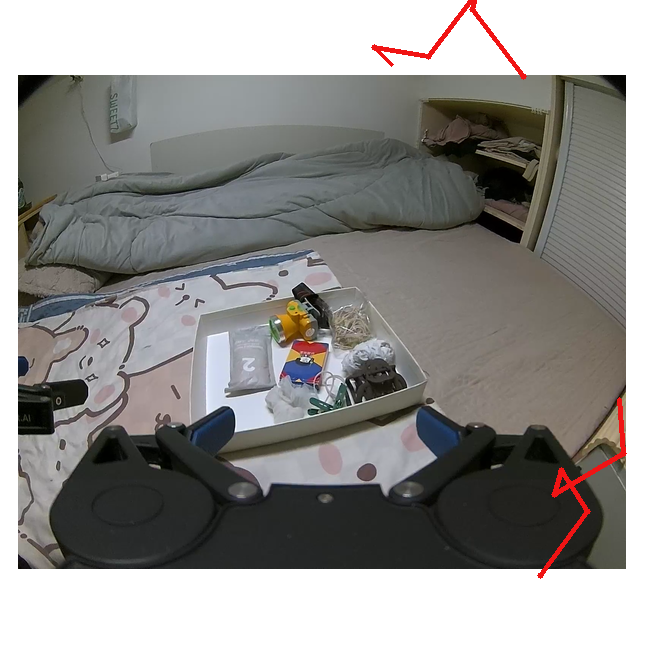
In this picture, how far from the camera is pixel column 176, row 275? 0.698 m.
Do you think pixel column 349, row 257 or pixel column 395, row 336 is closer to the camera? Pixel column 395, row 336.
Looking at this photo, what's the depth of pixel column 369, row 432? 0.362 m.
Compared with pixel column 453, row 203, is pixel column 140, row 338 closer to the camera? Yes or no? Yes.
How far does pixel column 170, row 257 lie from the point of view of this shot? 0.730 m.
